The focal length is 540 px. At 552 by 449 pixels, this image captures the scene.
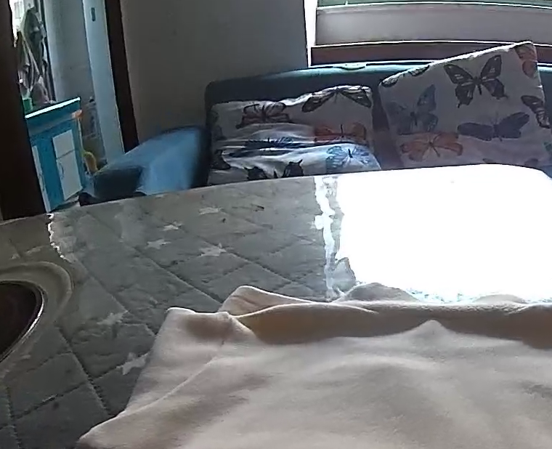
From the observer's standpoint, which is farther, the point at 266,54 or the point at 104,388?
the point at 266,54

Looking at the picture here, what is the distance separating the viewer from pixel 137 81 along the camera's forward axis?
88.65 inches

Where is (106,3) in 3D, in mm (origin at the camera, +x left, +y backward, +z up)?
(771, -2163, 991)

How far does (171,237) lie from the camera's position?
0.509 metres

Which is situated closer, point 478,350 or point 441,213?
point 478,350

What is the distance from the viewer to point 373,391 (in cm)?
21.5

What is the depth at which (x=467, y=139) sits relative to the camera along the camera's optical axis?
1.822 metres

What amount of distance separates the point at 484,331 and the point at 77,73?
4.643 metres

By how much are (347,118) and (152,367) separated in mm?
1767

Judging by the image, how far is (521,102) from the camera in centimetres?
178.9

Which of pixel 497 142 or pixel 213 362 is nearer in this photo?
pixel 213 362

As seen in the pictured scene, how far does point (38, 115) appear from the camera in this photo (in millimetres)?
2992

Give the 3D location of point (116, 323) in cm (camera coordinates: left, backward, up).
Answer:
(11.3, -36.3, -6.3)

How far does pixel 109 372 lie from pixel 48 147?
3324 mm

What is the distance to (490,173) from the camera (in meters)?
0.581

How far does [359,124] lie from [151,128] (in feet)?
2.994

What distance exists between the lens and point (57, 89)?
424.4cm

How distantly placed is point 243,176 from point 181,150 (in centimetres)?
23.8

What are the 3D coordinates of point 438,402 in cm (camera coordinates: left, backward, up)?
(-6.4, -20.0, -7.1)

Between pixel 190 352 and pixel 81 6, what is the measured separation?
15.280 feet

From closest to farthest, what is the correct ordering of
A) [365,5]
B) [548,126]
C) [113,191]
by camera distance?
[113,191] < [548,126] < [365,5]

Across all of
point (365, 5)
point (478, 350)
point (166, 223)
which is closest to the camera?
point (478, 350)

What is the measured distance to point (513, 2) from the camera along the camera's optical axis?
248.8 centimetres
